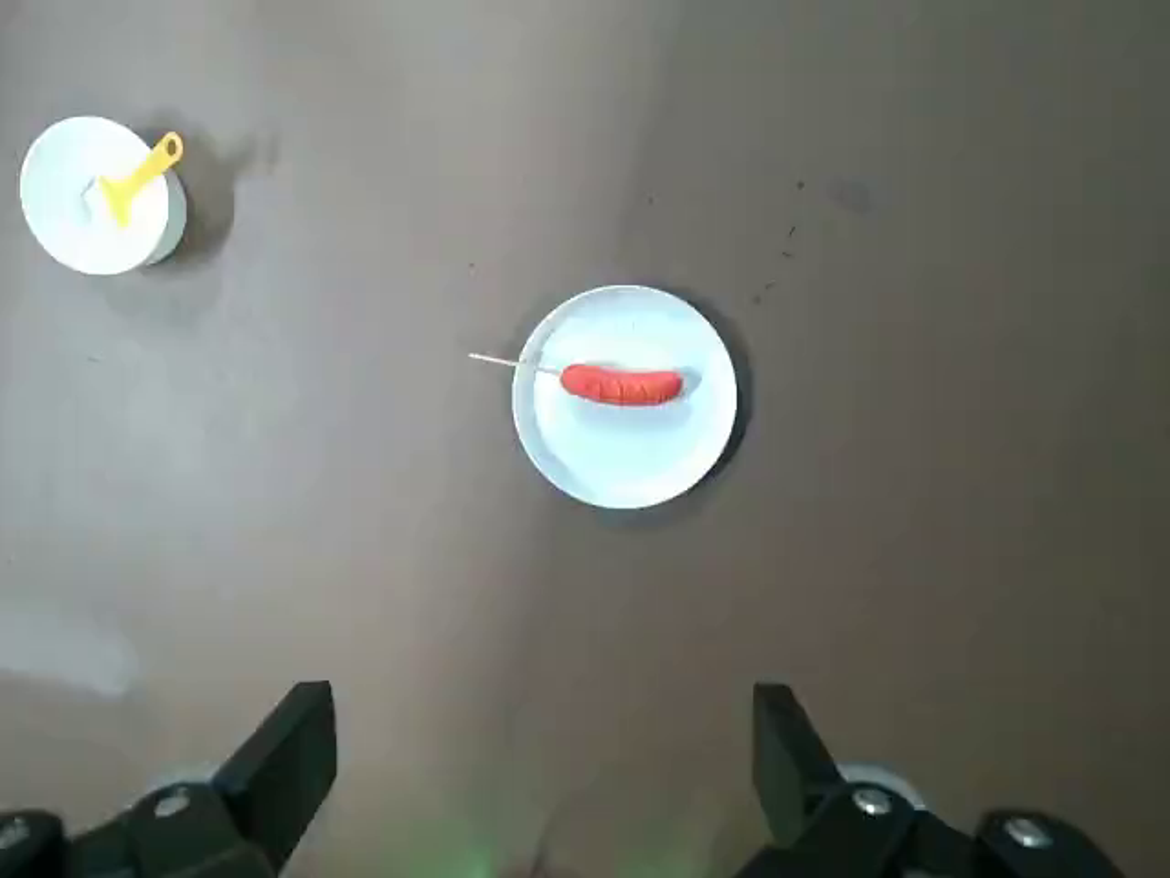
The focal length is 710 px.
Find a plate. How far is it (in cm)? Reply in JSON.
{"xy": [611, 456], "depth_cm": 60.5}
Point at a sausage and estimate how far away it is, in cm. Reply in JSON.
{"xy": [591, 383], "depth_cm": 56.8}
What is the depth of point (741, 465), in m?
0.604
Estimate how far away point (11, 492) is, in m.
0.636
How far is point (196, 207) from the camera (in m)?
0.592
